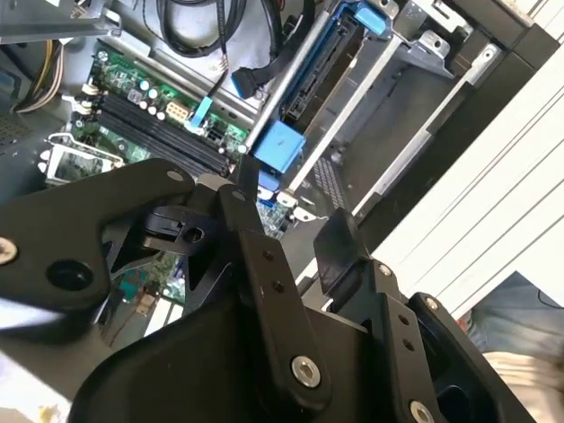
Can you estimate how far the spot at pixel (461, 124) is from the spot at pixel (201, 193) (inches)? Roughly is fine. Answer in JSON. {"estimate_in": 6}
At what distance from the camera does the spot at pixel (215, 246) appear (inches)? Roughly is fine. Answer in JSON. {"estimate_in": 4}
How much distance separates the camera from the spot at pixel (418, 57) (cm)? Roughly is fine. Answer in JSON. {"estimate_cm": 23}
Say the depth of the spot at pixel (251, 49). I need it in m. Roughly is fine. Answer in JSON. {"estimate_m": 0.33}
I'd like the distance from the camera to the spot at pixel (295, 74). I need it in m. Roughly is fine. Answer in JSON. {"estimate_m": 0.20}
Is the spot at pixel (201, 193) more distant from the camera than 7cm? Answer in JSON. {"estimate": true}
